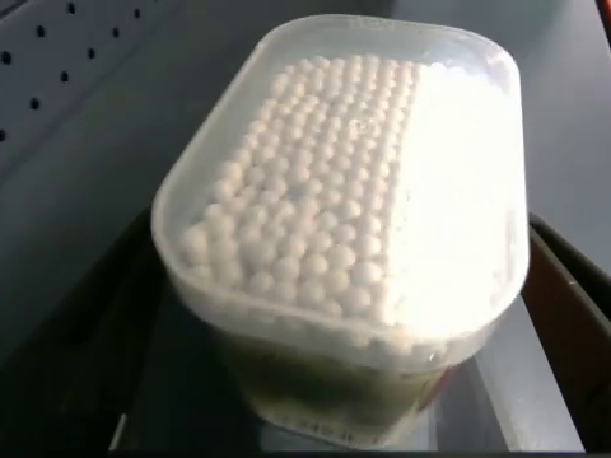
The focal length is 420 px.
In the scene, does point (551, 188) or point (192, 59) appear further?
point (192, 59)

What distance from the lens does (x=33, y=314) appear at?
159 millimetres

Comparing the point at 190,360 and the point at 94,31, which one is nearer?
the point at 190,360

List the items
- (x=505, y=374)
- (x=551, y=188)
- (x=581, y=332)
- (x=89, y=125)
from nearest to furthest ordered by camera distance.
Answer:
(x=581, y=332), (x=505, y=374), (x=551, y=188), (x=89, y=125)

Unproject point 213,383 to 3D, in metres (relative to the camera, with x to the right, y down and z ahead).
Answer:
(-0.030, 0.051, 0.136)

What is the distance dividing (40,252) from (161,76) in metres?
0.132

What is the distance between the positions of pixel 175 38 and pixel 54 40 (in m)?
0.083

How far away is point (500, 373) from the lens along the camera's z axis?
12.6cm

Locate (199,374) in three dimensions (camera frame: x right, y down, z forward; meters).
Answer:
(-0.035, 0.048, 0.138)

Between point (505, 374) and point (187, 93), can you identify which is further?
point (187, 93)

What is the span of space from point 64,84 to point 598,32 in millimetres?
307

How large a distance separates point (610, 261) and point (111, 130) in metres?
0.240

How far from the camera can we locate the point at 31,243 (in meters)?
0.181

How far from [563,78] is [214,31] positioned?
8.60 inches

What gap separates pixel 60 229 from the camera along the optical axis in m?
0.185

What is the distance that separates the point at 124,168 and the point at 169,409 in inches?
4.86

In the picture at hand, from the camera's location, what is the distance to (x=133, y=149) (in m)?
0.214

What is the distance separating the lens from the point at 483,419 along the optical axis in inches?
4.80

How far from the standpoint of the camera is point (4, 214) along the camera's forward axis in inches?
7.57

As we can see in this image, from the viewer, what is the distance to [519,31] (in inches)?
9.71

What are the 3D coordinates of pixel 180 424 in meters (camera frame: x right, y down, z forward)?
(-0.039, 0.061, 0.129)

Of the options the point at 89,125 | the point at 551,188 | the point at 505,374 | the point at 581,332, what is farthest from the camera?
the point at 89,125

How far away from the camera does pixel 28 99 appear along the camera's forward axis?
214mm
